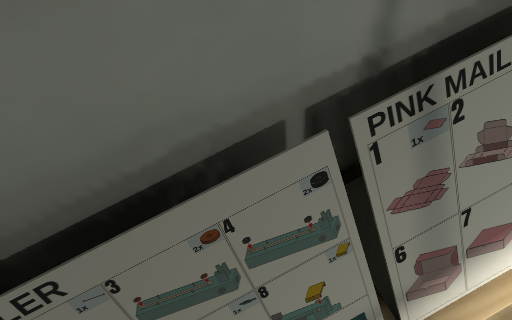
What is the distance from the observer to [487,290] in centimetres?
49.4

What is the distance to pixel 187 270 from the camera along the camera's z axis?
1.104 ft

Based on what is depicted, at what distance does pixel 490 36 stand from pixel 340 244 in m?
0.295

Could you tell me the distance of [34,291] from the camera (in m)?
0.299

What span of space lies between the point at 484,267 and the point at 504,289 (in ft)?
0.156

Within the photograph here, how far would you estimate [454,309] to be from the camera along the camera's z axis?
49.0 cm

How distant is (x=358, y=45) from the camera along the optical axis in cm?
35.6

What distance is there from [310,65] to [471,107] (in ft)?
0.480

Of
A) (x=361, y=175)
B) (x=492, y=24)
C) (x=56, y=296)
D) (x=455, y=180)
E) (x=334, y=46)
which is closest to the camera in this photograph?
(x=56, y=296)

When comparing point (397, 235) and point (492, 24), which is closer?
point (397, 235)

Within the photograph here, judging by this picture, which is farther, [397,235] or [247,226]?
[397,235]

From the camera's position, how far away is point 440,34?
405 millimetres

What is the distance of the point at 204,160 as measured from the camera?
1.284ft

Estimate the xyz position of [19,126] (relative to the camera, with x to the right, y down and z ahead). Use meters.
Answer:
(-0.149, -0.021, 0.258)

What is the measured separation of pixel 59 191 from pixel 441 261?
0.387 metres

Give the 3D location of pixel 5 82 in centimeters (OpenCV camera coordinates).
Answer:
(-14.1, -4.3, 23.0)

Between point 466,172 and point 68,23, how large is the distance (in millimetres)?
359

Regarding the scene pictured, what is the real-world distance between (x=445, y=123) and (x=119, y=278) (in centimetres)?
30.0

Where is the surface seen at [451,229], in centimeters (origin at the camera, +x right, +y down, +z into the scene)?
(20.3, 7.2, 42.5)

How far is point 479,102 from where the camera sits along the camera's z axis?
1.173 feet

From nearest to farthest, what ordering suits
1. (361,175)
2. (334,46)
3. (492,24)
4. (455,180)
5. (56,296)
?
(56,296)
(334,46)
(455,180)
(492,24)
(361,175)

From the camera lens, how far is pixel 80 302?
0.317 metres

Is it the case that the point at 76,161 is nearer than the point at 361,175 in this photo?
Yes
